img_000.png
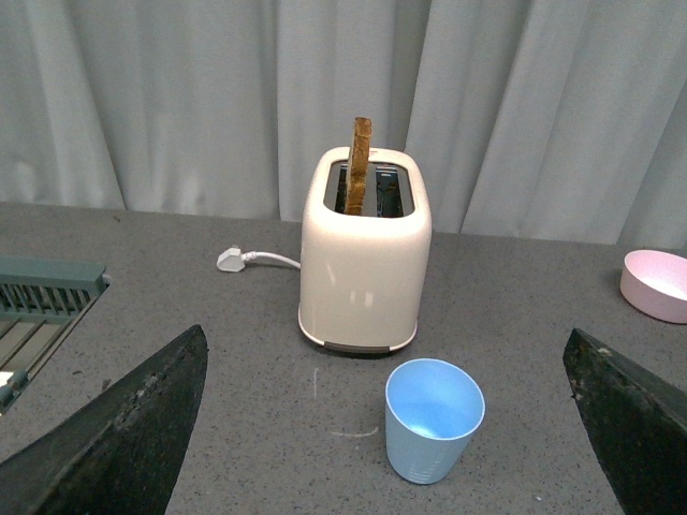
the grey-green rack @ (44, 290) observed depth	58 centimetres.
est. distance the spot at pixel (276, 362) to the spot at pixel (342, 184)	21 centimetres.
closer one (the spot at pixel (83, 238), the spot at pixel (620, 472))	The spot at pixel (620, 472).
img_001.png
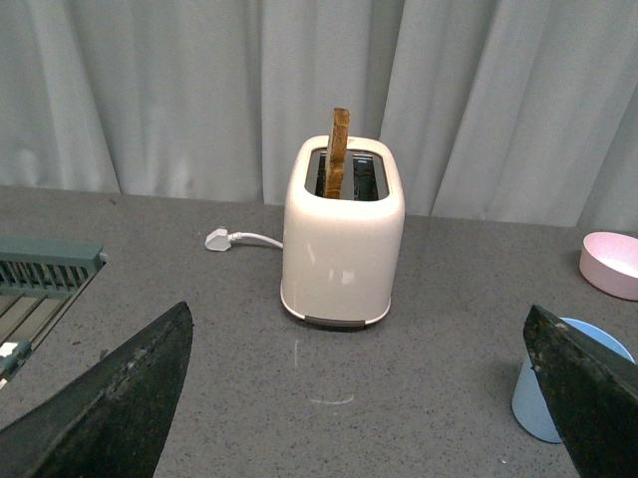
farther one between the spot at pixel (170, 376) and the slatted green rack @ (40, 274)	The slatted green rack @ (40, 274).
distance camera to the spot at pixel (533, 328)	10 centimetres.
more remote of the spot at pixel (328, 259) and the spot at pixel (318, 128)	The spot at pixel (318, 128).
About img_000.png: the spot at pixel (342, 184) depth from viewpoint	49 centimetres.
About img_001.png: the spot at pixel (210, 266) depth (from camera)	57 centimetres.
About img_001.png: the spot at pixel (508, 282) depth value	58 centimetres.
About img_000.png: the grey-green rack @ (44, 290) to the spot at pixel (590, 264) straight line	81 centimetres.
